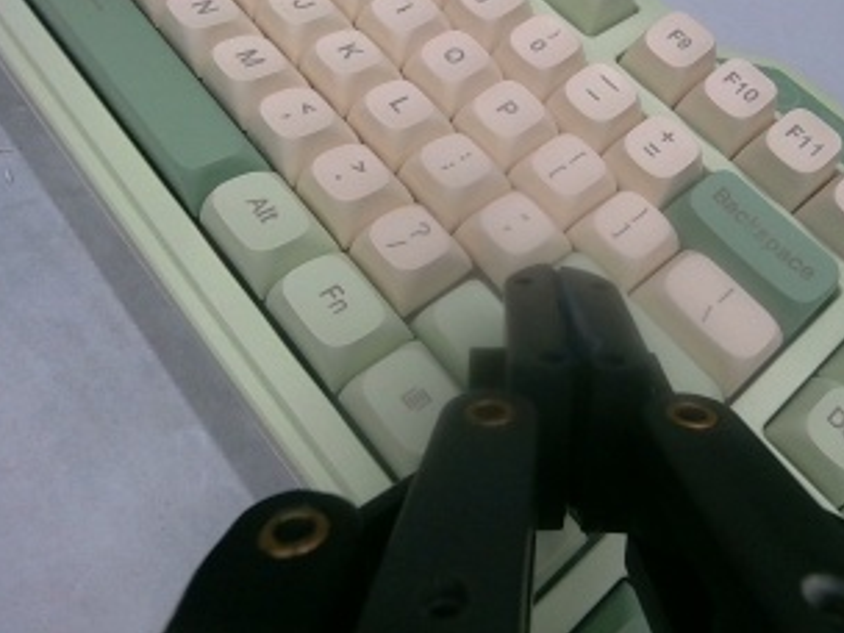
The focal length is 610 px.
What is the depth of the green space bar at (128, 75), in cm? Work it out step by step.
Physical size ≈ 1.7 cm
Edges: (102, 96), (168, 45)
Size in the image = √((168 − 102)² + (96 − 45)²) = 83 px
Distance from the camera = focal length × physical size ÷ size in the image = 610 × 1.7 ÷ 83 = 12.5 cm
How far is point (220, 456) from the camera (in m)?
0.117
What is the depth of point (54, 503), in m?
0.109
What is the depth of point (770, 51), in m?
0.213
